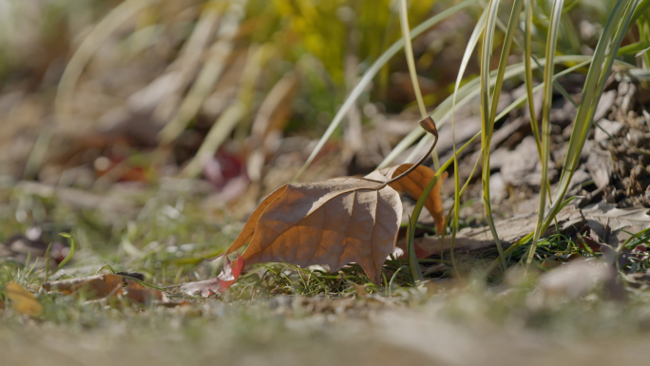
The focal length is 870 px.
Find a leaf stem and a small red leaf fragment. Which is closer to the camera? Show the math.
Leaf stem: pixel (428, 128), depth ≈ 35.2 cm
Small red leaf fragment: pixel (217, 281), depth ≈ 39.7 cm
Comparison: 35.2 < 39.7
Answer: leaf stem
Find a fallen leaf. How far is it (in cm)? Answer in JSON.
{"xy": [504, 230], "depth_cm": 41.6}
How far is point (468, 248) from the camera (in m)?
0.406
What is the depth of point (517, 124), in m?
0.496
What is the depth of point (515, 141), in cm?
49.2
